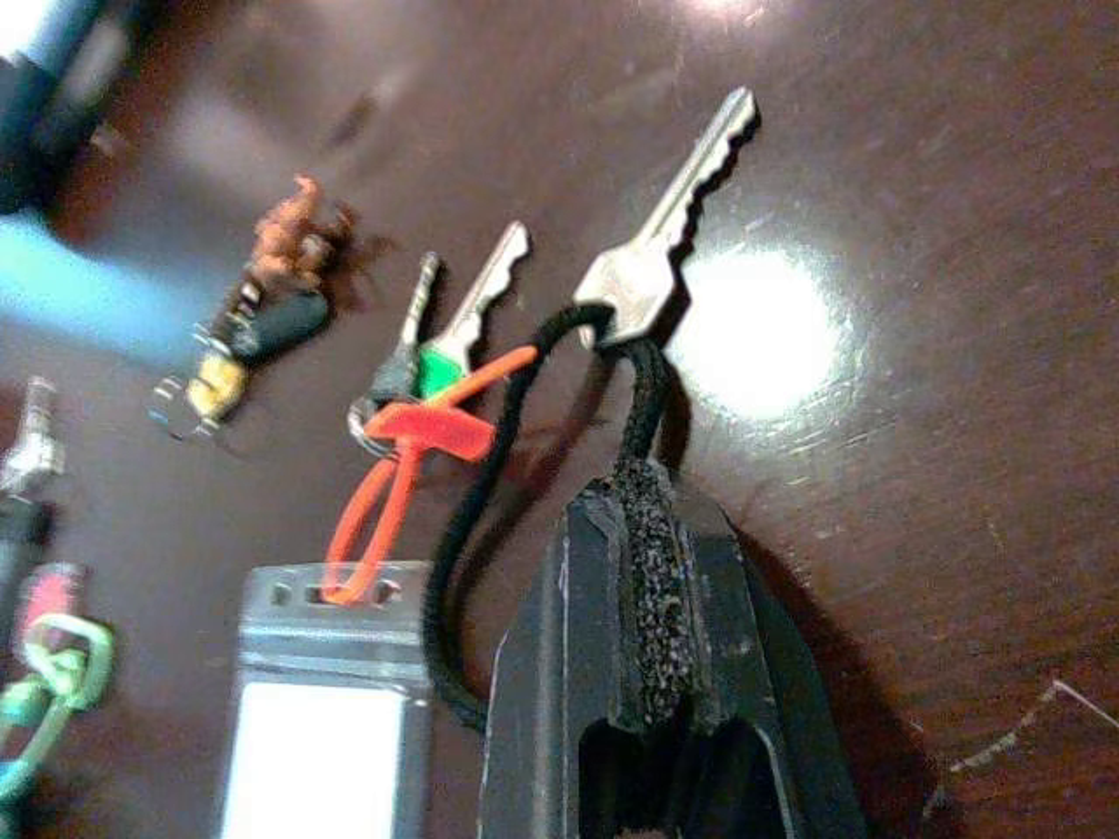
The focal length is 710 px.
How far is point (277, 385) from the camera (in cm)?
18.7
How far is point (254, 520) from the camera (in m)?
0.173
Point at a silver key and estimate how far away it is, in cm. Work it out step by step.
Location: (626, 278)
Edges: (614, 305), (752, 98)
Apparent size = sqrt((752 - 614)**2 + (305 - 98)**2) = 249 px
True size ~ 4.3 cm
Distance from the camera = focal length * true size / apparent size = 710 * 4.3 / 249 = 12.3 cm
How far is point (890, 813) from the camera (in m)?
0.080
